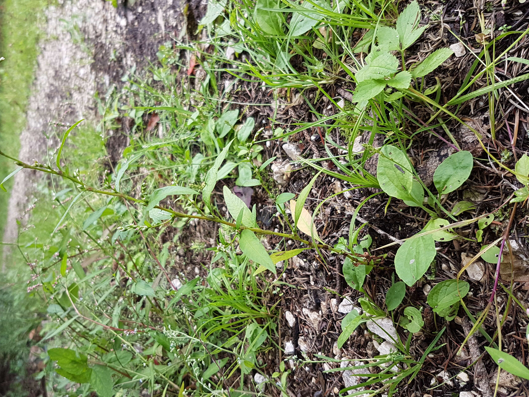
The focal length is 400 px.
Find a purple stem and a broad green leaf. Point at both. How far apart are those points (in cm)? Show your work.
Purple stem: at (498, 269), depth ≈ 24.1 cm
Broad green leaf: at (213, 174), depth ≈ 28.2 cm
Gap across the image ≈ 18.0 cm
Depth gap = 28.2 − 24.1 = 4.1 cm
Distance = √(gap across the image² + depth gap²) = √(18.0² + 4.1²) = 18.5 cm
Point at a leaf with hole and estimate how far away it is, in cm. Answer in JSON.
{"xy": [394, 172], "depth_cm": 27.1}
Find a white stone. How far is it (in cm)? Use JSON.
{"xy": [355, 380], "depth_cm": 30.9}
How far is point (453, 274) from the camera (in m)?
0.274
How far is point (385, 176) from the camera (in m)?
0.273
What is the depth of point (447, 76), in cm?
27.9
